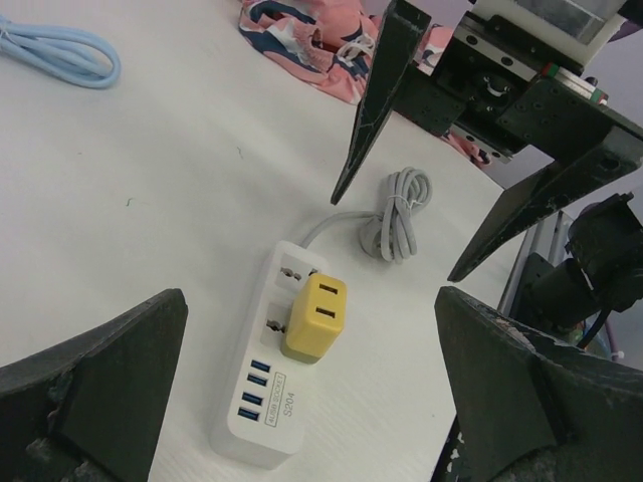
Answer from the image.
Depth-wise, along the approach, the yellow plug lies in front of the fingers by 4.5 cm.
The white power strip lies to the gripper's left.
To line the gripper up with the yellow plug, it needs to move 0.3 cm to the right.
